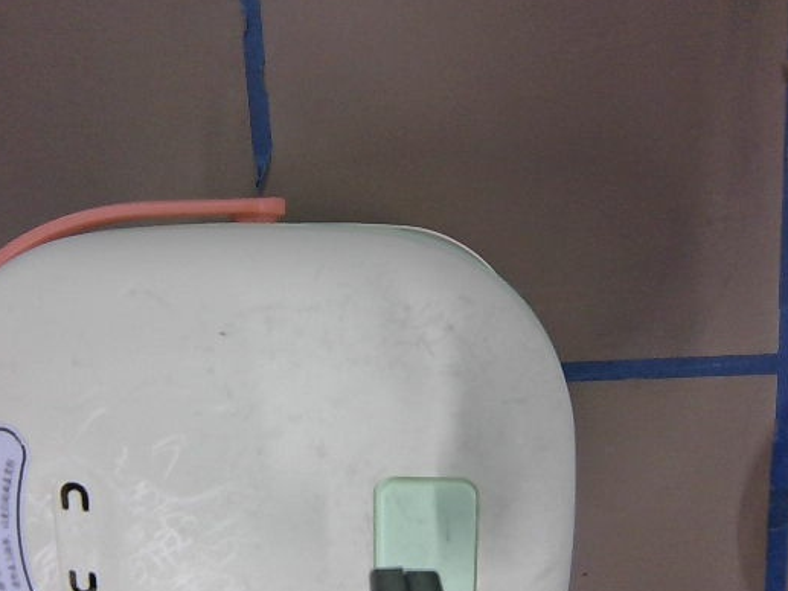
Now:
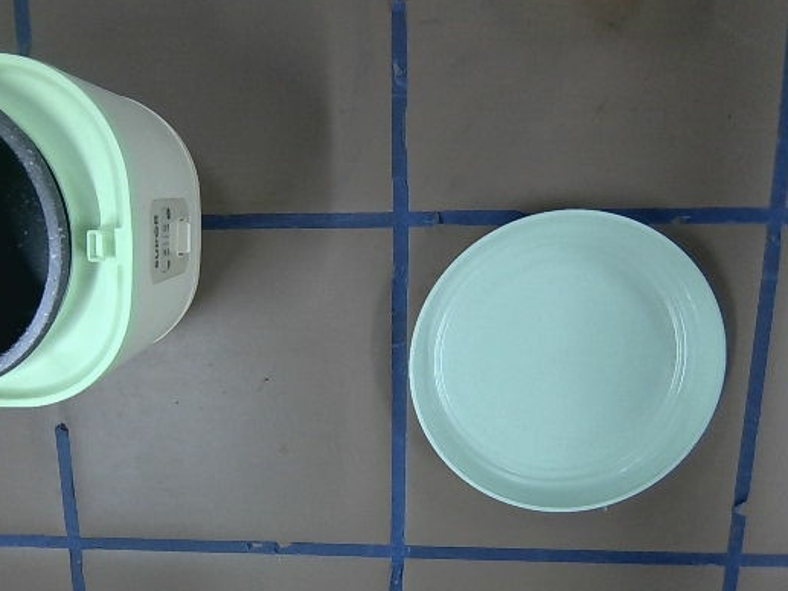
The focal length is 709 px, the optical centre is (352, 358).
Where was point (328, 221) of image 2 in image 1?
[684, 368]
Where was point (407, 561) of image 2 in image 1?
out of view
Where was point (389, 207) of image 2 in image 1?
[773, 347]
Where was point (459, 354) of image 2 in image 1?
out of view
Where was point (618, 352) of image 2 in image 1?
out of view
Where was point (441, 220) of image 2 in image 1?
out of view
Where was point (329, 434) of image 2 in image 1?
out of view
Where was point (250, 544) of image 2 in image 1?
out of view
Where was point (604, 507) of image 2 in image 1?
out of view
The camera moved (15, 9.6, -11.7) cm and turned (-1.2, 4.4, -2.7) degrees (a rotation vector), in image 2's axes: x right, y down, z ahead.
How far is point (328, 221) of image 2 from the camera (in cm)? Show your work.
Match in image 1: (684, 368)
Lens distortion: small
Without the rotation = (684, 368) rotated by (1.2, -4.4, 2.7) degrees = (619, 367)
Disparity in x = 619 − 328 = 291 px
Pixels from centre = 619 − 352 = 267 px
Depth = (focal length × move right − pixels from centre × move ahead) / disparity = (709 × 15 − 267 × (-11.7)) / 291 = (10635 − (-3123.9)) / 291 = 13758.9 / 291 = 47.3 cm
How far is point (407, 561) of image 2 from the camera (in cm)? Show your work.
Match in image 1: out of view, so can't triangulate
Depth ≈ 52.3 cm
